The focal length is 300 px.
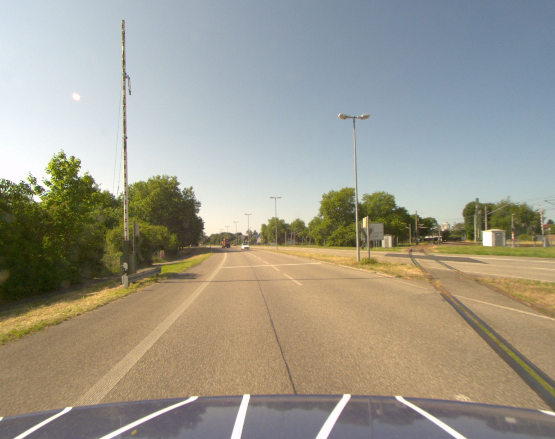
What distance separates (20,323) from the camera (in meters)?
6.19

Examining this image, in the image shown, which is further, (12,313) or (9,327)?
(12,313)

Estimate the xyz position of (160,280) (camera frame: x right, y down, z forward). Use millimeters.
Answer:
(-5697, 2939, 13552)

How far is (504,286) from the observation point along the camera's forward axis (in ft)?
35.6

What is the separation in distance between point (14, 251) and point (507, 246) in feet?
193

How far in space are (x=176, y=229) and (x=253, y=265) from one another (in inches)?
1553

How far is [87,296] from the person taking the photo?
11.0 m

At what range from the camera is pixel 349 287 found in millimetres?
11000

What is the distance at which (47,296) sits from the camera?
38.9 ft

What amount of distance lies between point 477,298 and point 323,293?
4.23m

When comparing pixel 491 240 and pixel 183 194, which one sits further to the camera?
pixel 183 194

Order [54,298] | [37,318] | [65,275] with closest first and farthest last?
[37,318]
[54,298]
[65,275]

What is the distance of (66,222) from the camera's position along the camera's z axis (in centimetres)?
1465

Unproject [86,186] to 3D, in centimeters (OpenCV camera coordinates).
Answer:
(-1058, -182, 1555)

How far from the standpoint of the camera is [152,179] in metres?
59.6

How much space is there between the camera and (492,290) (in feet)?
33.0

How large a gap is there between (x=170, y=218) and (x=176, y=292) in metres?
52.6

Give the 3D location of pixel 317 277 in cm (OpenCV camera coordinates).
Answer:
(177, 278, 1419)

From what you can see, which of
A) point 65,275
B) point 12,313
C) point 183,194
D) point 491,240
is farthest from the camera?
point 183,194

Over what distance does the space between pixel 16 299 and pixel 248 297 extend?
32.8 ft

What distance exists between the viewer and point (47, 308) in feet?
29.4

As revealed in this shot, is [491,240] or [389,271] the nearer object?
[389,271]

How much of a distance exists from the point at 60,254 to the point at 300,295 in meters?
14.2
